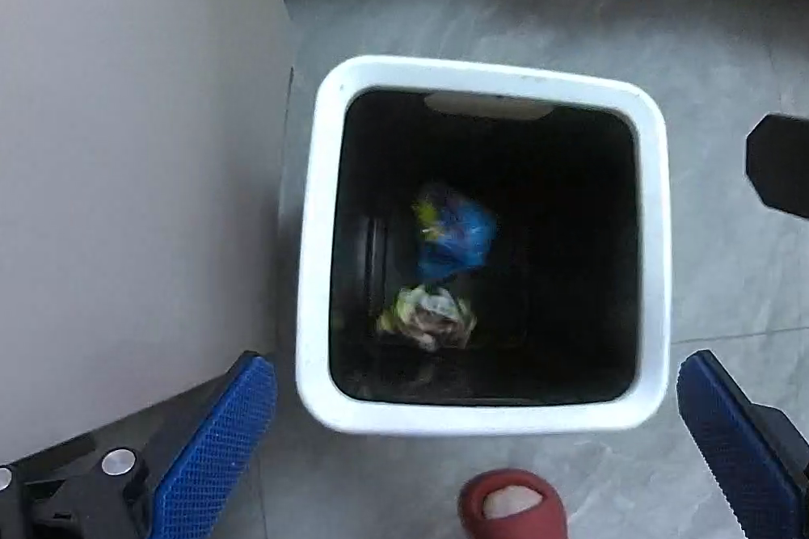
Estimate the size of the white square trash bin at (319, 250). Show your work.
Physical span ≈ 20.9 cm
Edge pixels: (481, 436), (491, 65)
Span in pixels = sqrt((491 - 481)^2 + (436 - 65)^2) = 371 px
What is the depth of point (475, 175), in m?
0.471
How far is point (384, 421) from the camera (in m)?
0.246
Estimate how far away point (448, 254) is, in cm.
46.3
